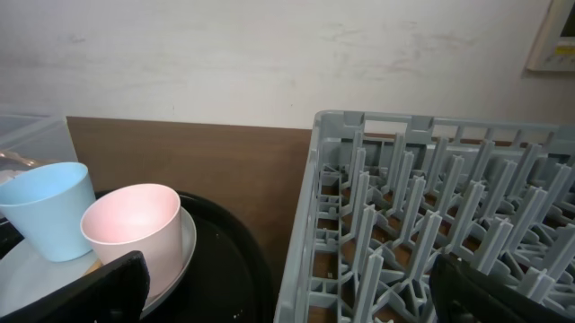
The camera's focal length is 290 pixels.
Holding the camera still, in which sideways direction must the pink cup be moved to be centred in the image? Format: JSON
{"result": "right"}

Should the robot move its gripper left or right to line up with the plate at pixel (32,276)? Format: JSON
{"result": "left"}

To get to the pink cup, what vertical direction in the photo does the plate at pixel (32,276) need to move in? Format: JSON
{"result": "up"}

